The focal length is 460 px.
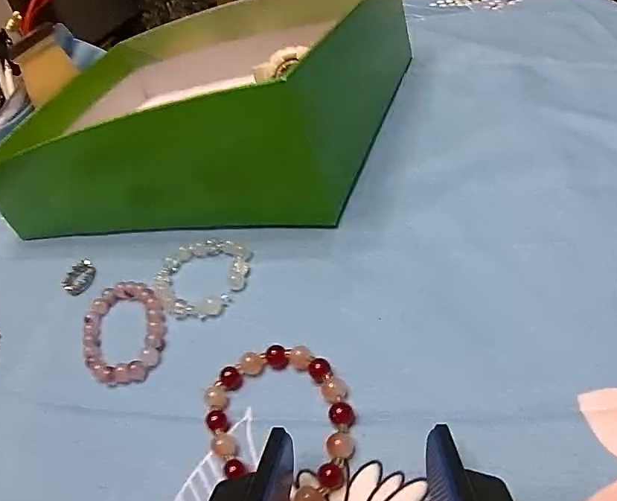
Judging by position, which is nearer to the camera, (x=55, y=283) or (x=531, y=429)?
(x=531, y=429)

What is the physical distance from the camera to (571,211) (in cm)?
17.4

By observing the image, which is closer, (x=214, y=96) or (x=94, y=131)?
(x=214, y=96)

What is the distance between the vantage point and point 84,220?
26.9 cm

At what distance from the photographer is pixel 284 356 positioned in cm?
16.1

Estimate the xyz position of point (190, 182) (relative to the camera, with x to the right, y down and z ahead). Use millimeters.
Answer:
(-56, -33, 213)

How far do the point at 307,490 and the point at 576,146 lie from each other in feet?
0.677

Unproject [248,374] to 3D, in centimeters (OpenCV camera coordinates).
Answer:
(-2.2, 4.5, 16.3)

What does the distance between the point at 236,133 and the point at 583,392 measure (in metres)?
0.160

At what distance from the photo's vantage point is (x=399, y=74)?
29.2cm

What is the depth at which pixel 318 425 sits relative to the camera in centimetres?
14.0

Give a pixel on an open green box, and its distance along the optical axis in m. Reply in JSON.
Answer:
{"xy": [192, 167], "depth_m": 0.205}

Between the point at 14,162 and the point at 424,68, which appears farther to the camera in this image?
the point at 424,68

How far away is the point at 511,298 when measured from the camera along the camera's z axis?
0.499 ft

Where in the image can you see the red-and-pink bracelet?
(281, 412)

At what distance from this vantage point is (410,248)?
184mm

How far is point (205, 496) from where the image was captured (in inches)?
5.22

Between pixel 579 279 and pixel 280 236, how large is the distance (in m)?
0.131

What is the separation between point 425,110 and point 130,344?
208 mm
